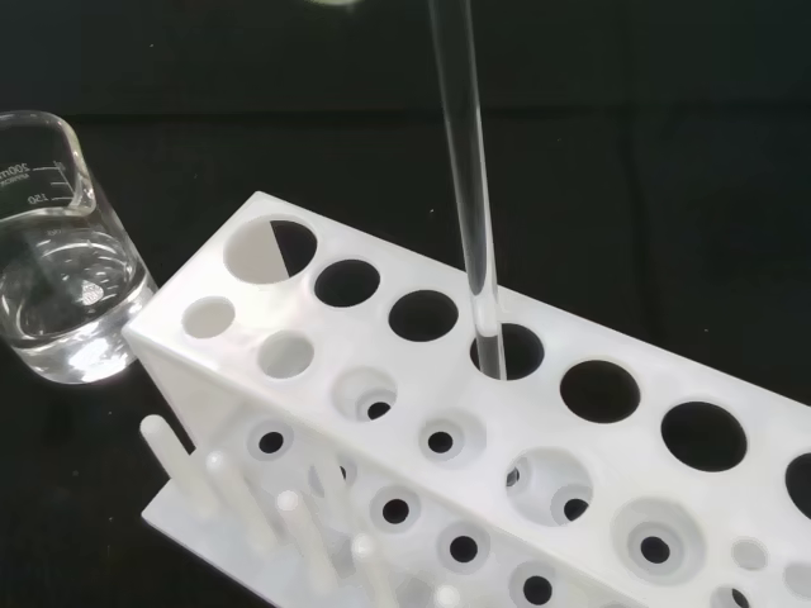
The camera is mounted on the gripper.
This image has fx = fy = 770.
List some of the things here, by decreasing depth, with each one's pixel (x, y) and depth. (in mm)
glass beaker: [71, 275], 301 mm
white test tube rack: [352, 449], 211 mm

